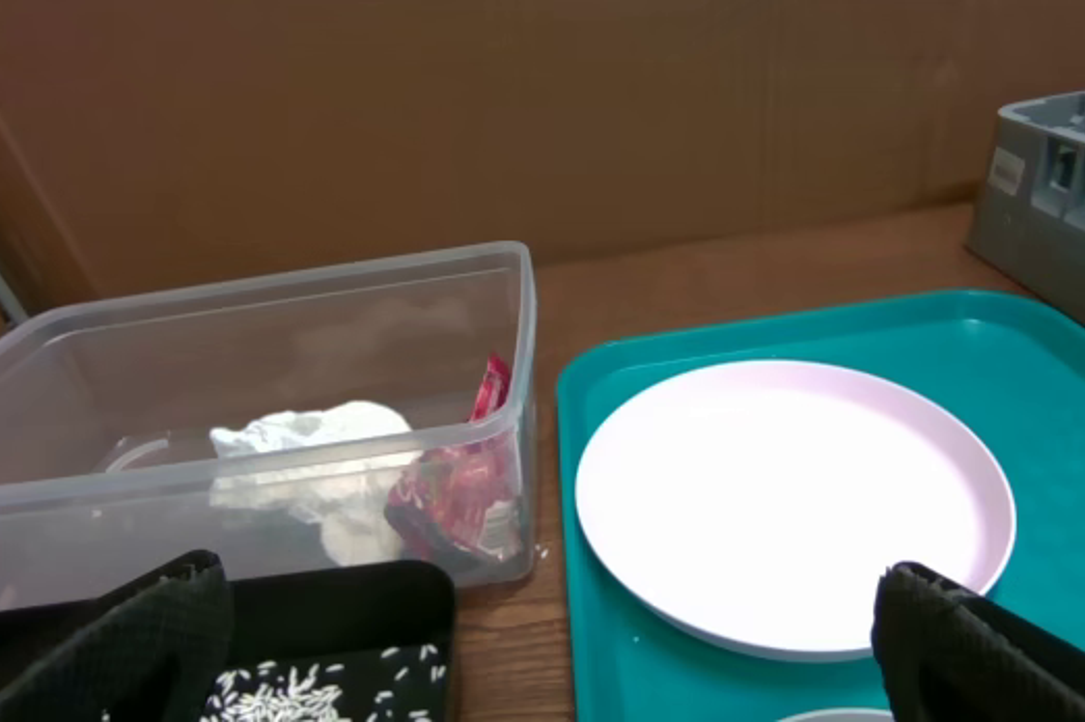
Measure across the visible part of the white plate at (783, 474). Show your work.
True size ≈ 17.9 cm
Edge pixels: (577, 511), (1013, 511)
Apparent size = 1013 - 577 = 436 px
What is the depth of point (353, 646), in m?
0.282
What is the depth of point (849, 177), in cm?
58.2
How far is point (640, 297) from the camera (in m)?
0.534
